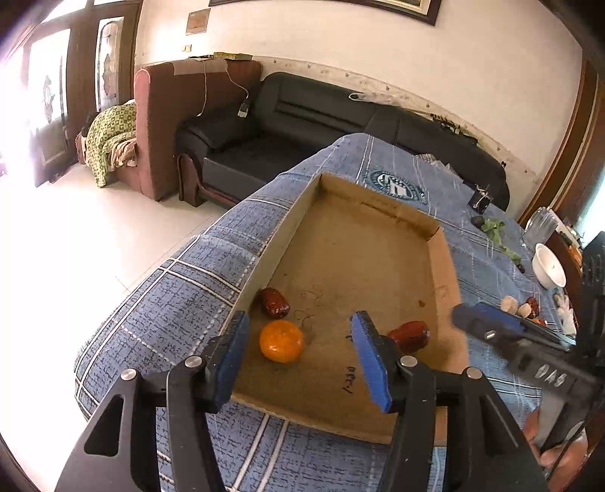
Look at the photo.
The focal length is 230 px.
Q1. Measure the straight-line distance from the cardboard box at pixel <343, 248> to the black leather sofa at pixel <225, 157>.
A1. 112.1 centimeters

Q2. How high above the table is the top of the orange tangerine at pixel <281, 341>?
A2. 2.2 centimeters

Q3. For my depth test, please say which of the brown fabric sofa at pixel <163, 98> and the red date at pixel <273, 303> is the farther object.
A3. the brown fabric sofa

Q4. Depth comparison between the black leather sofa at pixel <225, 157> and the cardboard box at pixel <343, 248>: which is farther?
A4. the black leather sofa

